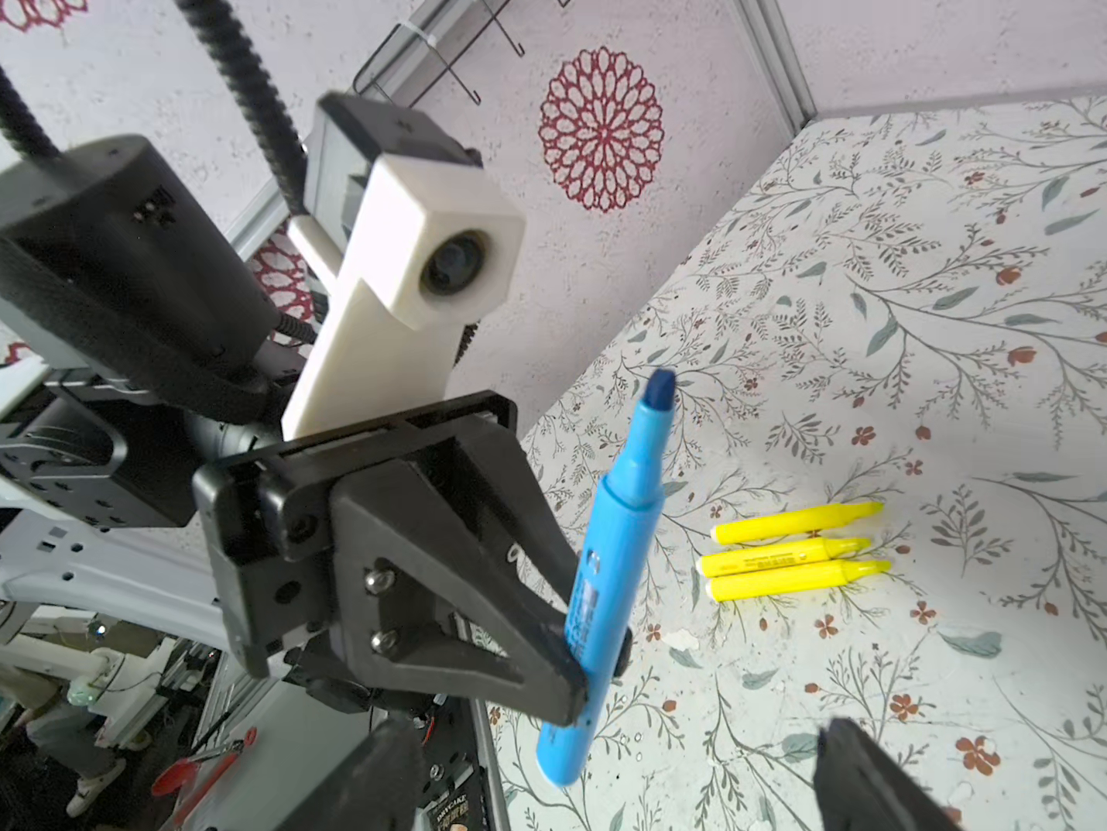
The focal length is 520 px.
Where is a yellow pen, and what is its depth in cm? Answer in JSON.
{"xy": [823, 575], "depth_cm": 33.4}
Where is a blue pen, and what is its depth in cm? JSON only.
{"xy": [627, 501], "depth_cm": 10.4}
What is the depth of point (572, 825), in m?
0.361
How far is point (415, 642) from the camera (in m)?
0.145
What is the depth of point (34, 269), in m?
0.127
